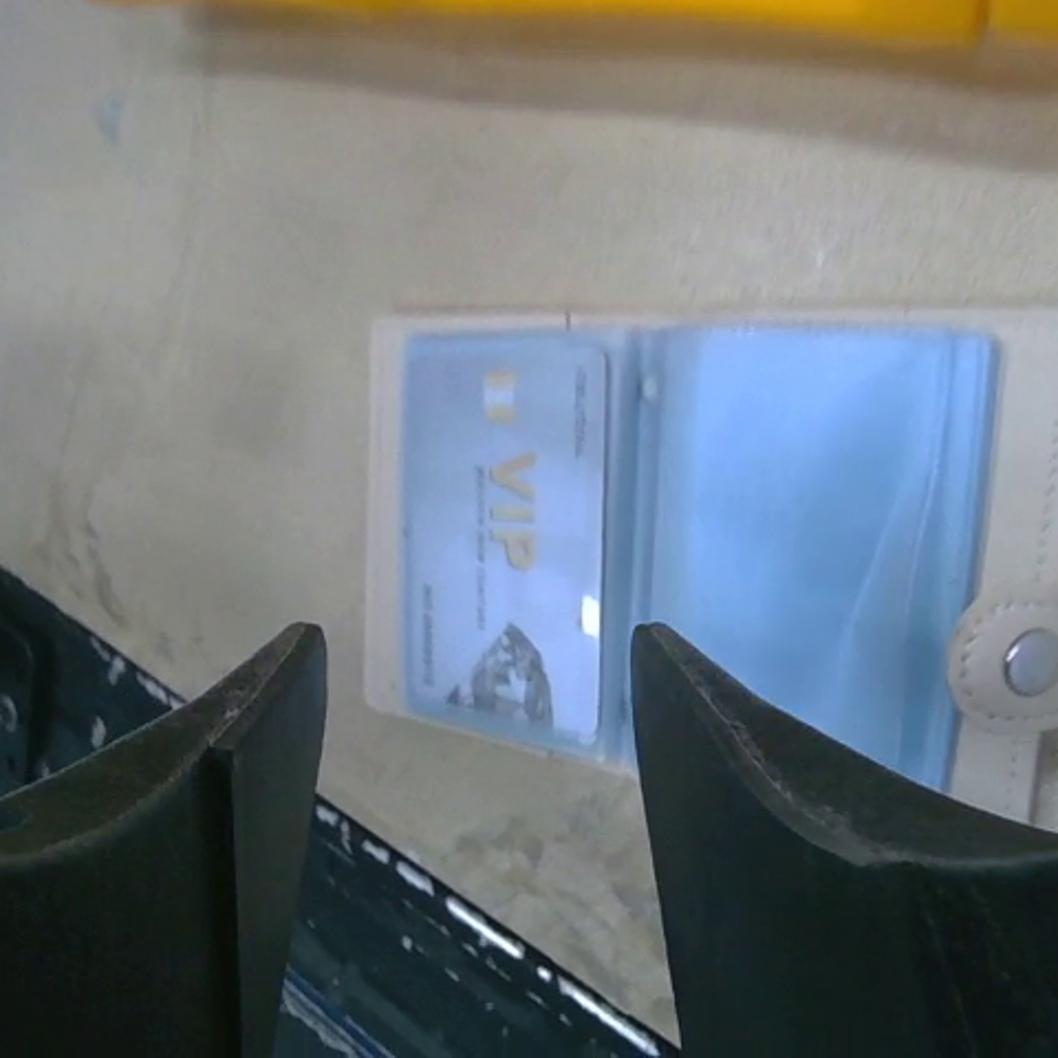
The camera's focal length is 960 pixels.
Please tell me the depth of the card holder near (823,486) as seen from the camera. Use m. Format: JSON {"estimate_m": 0.186}
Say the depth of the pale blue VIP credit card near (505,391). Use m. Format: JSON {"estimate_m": 0.224}
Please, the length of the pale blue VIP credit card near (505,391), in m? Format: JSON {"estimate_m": 0.094}
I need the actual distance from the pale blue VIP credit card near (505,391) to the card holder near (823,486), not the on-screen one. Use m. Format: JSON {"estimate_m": 0.076}
